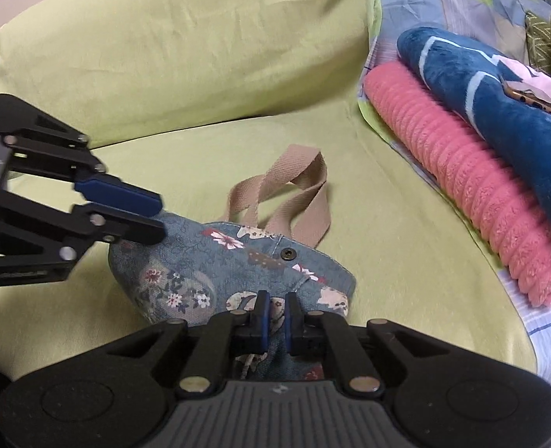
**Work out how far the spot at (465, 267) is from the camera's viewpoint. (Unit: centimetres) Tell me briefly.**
From where the picture was taken, the spot at (465, 267) is about 22.9 cm away.

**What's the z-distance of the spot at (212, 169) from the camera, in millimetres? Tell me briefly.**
The distance between the lens and the spot at (212, 169) is 376 mm.

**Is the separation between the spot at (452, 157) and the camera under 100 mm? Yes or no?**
no

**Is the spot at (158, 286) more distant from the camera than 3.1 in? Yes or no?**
yes

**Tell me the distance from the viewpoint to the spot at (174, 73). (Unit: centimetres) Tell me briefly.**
Seen from the camera, the spot at (174, 73) lies at a depth of 48.9 cm.

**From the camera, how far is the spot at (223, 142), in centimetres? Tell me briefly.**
Measured from the camera, the spot at (223, 142) is 45.7 cm away.

